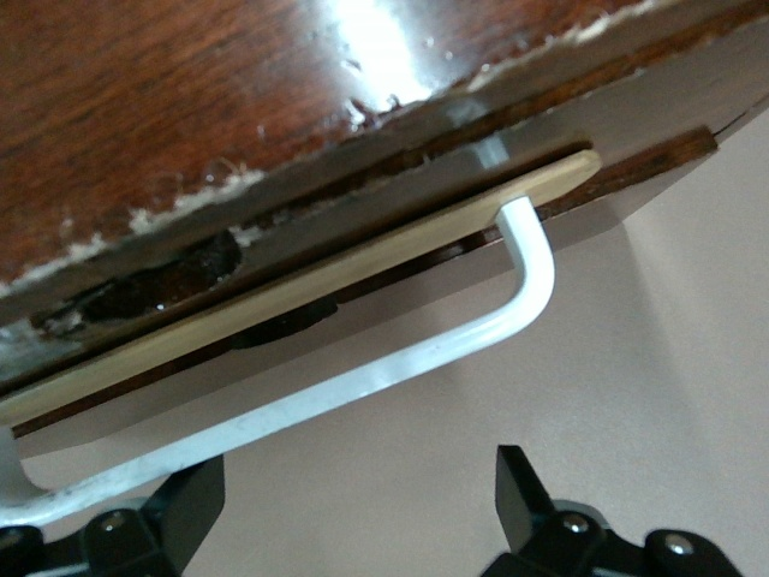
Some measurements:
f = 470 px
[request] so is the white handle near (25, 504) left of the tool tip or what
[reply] Yes.
